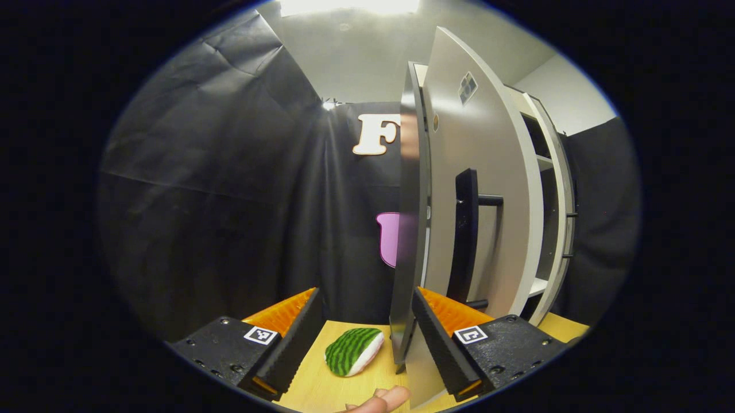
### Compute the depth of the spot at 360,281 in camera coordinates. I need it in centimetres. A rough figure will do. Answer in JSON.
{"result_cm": 84}

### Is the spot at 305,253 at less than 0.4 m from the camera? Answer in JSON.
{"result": false}

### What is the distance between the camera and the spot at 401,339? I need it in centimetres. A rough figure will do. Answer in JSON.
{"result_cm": 32}

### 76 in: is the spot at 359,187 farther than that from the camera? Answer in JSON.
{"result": false}

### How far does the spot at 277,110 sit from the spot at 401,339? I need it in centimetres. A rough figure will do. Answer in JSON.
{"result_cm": 83}

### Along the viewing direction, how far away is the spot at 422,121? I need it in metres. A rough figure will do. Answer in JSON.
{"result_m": 0.34}

